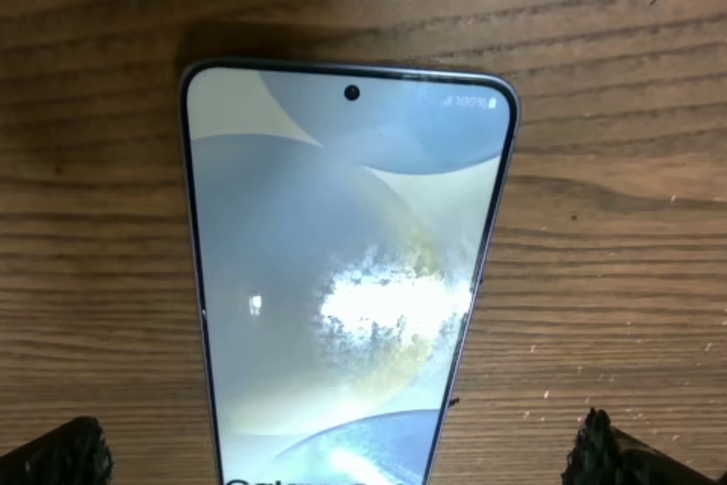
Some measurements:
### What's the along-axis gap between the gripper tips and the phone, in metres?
0.047 metres

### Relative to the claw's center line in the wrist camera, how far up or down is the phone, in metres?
up by 0.014 metres

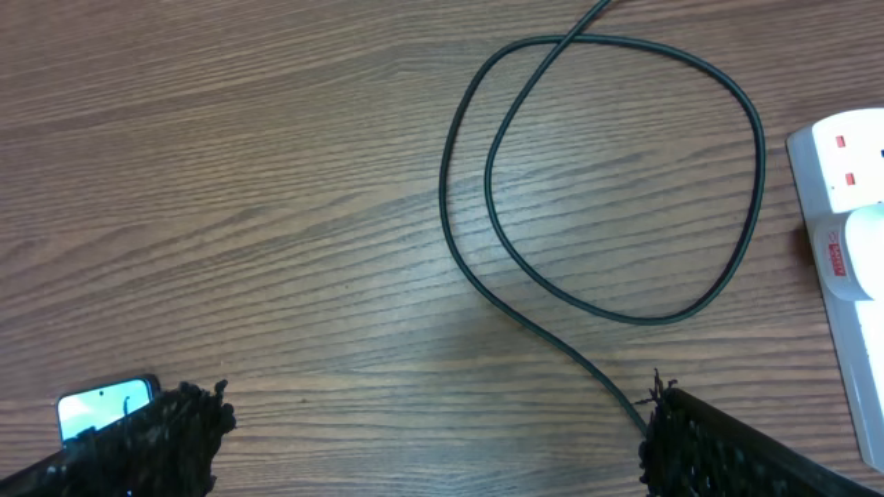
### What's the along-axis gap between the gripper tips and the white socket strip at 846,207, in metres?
0.164 metres

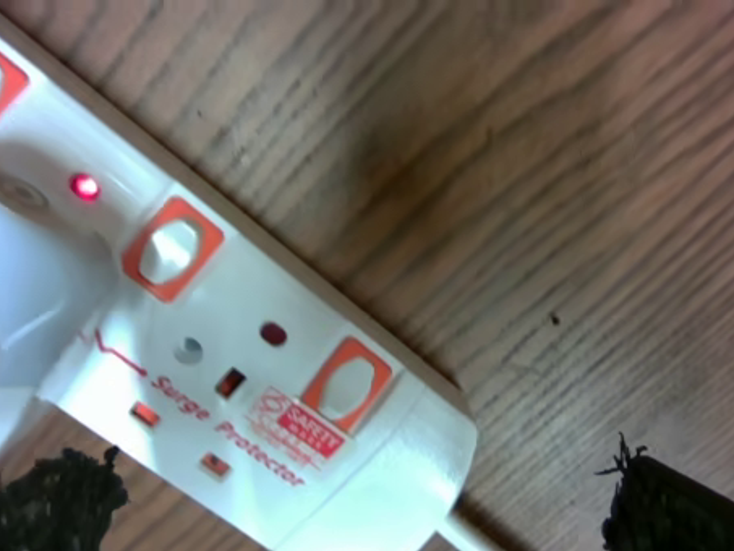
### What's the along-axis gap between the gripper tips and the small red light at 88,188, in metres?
0.046 metres

